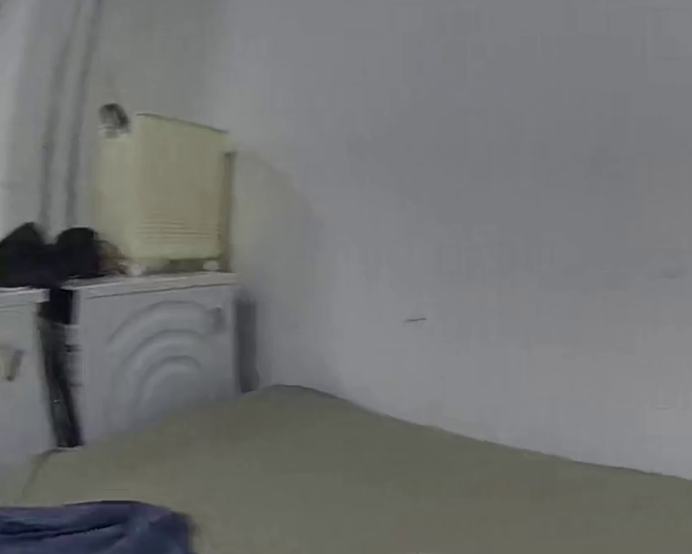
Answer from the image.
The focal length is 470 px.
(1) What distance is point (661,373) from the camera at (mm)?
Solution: Around 897 mm.
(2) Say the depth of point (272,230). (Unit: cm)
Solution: Its depth is about 158.2 cm.
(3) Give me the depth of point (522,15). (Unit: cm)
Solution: Looks like 108.6 cm.
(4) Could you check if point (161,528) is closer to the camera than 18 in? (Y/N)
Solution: N
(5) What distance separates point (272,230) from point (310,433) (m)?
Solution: Around 0.744 m, point to point.
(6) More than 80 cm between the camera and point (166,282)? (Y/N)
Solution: Y
